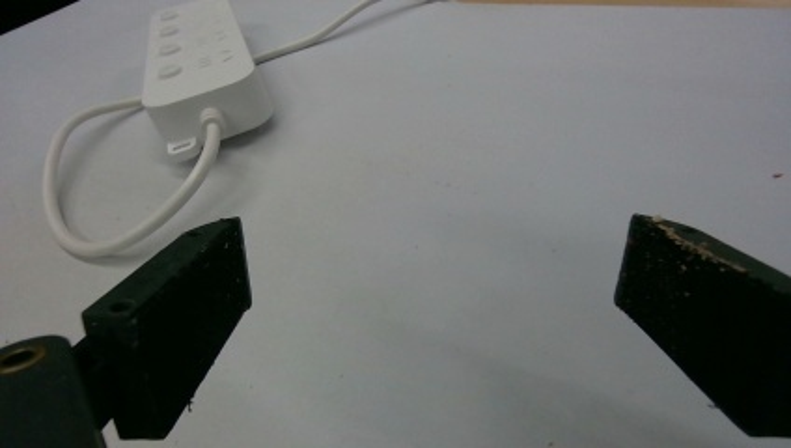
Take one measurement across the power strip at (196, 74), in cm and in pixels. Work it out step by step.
Actual span: about 7.1 cm
Endpoints: (142, 98), (248, 52)
Span in pixels = sqrt((248 - 142)^2 + (98 - 52)^2) = 116 px
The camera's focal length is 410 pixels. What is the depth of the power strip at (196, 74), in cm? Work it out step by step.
Depth = focal length * actual span / span in pixels = 410 * 7.1 / 116 = 25.1 cm
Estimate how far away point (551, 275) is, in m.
0.17
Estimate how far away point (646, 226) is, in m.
0.09
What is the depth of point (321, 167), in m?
0.24
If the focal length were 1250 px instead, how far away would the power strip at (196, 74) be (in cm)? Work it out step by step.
Depth = focal length * actual span / span in pixels = 1250 * 7.1 / 116 = 76.5 cm
